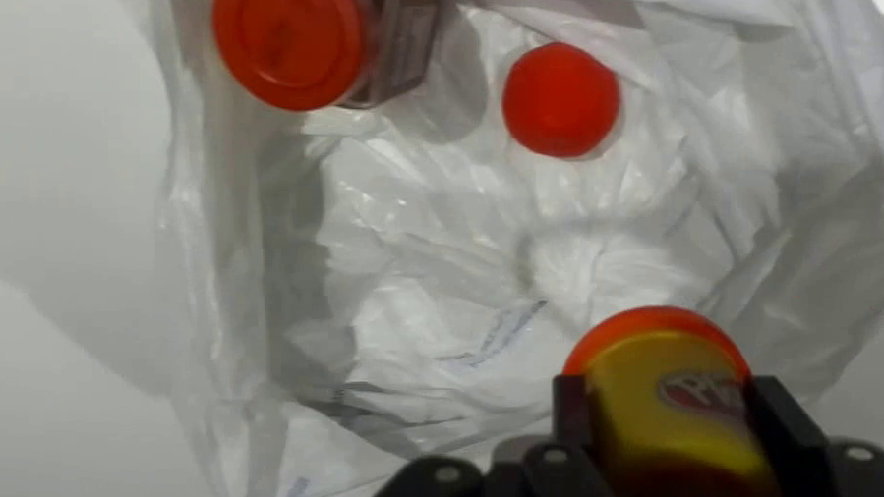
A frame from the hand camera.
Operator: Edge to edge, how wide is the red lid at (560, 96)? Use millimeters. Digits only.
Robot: 43
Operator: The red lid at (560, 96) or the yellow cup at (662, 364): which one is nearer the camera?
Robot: yellow cup
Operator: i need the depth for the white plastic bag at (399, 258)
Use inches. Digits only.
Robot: 13
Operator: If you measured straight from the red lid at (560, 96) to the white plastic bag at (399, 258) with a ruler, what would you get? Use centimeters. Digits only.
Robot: 12
